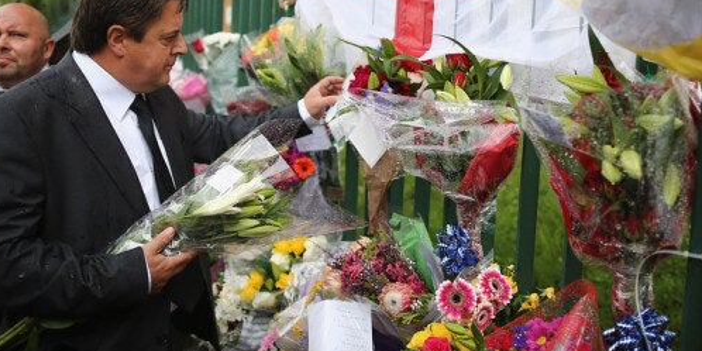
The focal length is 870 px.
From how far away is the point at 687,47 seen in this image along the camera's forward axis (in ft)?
5.56

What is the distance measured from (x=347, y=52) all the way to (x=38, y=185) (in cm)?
149

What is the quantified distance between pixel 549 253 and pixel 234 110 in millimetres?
1850

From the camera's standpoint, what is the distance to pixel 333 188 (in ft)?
13.5

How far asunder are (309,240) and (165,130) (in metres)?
0.71

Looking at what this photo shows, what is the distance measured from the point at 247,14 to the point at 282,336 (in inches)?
117

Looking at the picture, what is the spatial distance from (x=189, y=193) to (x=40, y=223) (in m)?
0.44

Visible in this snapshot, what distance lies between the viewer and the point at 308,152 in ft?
13.2

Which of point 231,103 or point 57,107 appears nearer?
point 57,107

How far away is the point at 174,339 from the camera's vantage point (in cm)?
306

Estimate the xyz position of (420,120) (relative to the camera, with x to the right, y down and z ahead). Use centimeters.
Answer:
(21, -16, 255)

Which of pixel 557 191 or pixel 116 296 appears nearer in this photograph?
pixel 557 191

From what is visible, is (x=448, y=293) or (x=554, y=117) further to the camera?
(x=448, y=293)

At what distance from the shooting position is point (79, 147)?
2.62 meters

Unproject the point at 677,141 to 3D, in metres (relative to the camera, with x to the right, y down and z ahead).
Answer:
(0.71, -0.07, 1.88)

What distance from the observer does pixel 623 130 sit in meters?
1.83

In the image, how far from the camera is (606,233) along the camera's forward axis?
6.37 ft

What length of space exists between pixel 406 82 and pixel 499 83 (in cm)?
34

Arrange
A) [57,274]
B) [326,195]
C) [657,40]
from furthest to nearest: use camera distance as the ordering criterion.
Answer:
[326,195]
[57,274]
[657,40]

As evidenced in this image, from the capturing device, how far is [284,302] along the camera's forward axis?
129 inches

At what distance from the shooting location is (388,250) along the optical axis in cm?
261

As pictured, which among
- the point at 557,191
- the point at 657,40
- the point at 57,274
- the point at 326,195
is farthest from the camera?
the point at 326,195

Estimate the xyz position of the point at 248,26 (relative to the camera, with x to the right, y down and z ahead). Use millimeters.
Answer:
(-600, -878, 5125)
